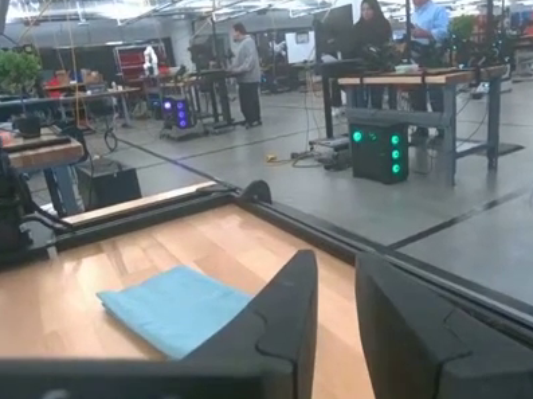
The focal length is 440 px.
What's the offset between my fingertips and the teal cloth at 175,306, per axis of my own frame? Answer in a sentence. Relative to the gripper's fingertips, the teal cloth at 175,306 is positioned 140 mm left, 211 mm down and 299 mm forward.
